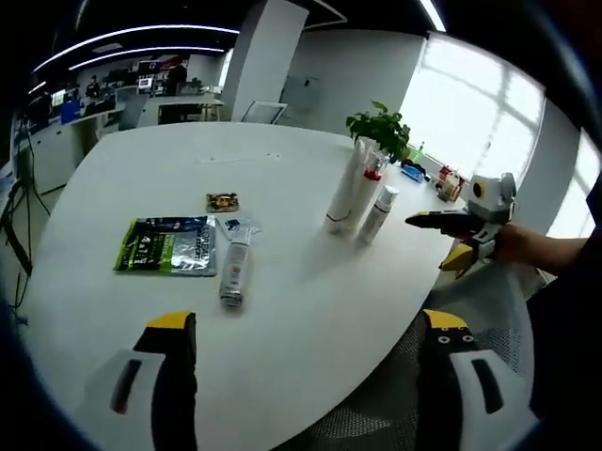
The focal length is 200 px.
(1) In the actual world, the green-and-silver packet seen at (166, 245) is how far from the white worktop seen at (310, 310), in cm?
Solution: 22.2 centimetres.
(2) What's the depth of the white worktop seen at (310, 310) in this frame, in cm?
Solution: 23.7 centimetres.
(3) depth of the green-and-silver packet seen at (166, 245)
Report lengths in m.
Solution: 0.237 metres.
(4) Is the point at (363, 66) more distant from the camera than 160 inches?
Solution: No.
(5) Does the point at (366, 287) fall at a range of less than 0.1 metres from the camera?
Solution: No.
